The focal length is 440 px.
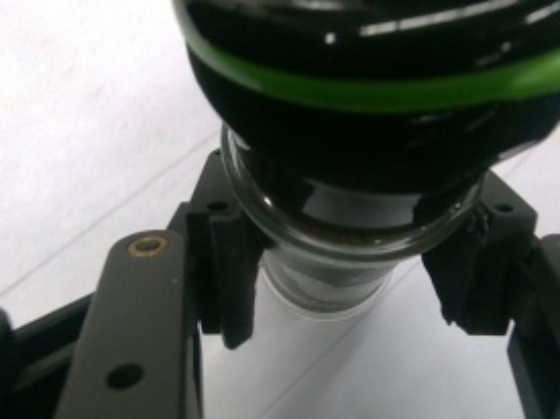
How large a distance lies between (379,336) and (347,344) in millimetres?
12

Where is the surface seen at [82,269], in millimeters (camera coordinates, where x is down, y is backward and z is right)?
(22, -166, -72)

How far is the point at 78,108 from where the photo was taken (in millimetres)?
192

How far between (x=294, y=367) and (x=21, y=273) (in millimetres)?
105

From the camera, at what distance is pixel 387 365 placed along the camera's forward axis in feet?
0.48

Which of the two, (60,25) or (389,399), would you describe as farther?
(60,25)

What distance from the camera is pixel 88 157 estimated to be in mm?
183

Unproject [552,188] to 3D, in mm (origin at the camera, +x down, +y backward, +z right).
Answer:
(-8, -165, 106)

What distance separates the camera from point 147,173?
17.8 cm

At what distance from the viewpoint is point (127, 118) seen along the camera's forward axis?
7.41 inches

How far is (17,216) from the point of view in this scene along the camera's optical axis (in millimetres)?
175

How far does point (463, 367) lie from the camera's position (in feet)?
0.47

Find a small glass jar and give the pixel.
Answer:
(330, 275)

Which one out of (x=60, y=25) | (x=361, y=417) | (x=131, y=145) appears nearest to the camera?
(x=361, y=417)

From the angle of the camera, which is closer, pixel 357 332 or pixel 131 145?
pixel 357 332

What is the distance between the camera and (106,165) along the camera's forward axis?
0.594 ft

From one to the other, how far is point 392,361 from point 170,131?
124mm
